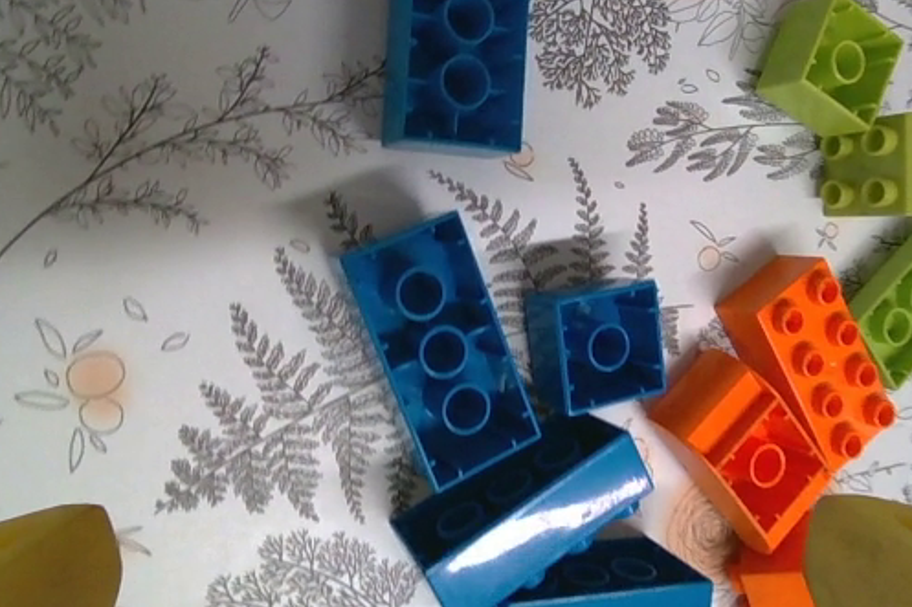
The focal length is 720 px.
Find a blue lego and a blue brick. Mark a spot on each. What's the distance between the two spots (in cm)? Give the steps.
Blue lego: at (456, 54), depth ≈ 17.8 cm
Blue brick: at (485, 540), depth ≈ 17.3 cm
Difference in the image plane ≈ 12.0 cm
Depth difference = 17.8 − 17.3 = 0.5 cm
Straight-line distance = √(difference in the image plane² + depth difference²) = √(12.0² + 0.5²) = 12.0 cm
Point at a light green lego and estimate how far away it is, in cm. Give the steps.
Position in the image: (832, 59)
Edges: (776, 36), (885, 90)
Span in pixels = √((885 − 776)² + (90 − 36)²) = 122 px
Physical span ≈ 3.7 cm
Depth = focal length × physical span ÷ span in pixels = 720 × 3.7 ÷ 122 = 21.8 cm
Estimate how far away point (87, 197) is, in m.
0.17
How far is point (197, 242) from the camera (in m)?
0.18
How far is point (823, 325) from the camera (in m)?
0.22
